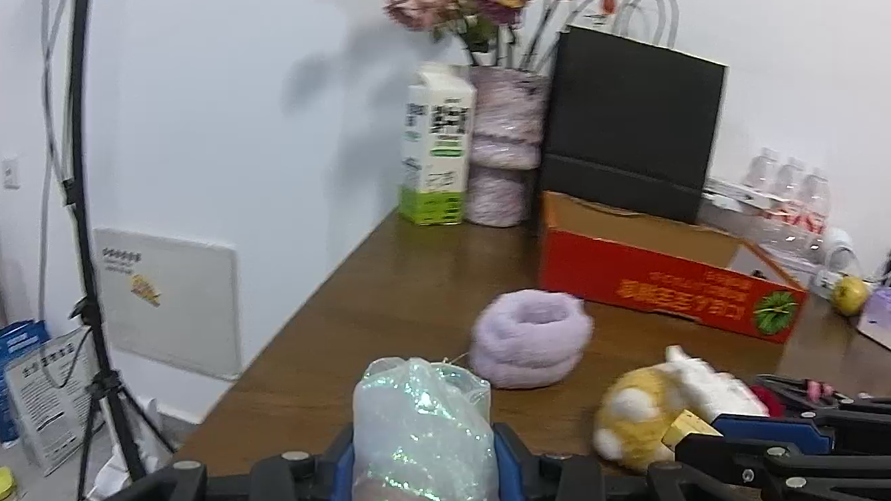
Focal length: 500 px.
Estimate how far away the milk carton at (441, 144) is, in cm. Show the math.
True size ≈ 9.5 cm
Opposite edges: (403, 141), (469, 147)
Size in the image = √((469 - 403)² + (147 - 141)²) = 66 px
Distance from the camera = focal length · true size / size in the image = 500 · 9.5 / 66 = 72.0 cm
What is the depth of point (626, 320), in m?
0.491
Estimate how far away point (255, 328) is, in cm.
104.1
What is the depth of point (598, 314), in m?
0.495
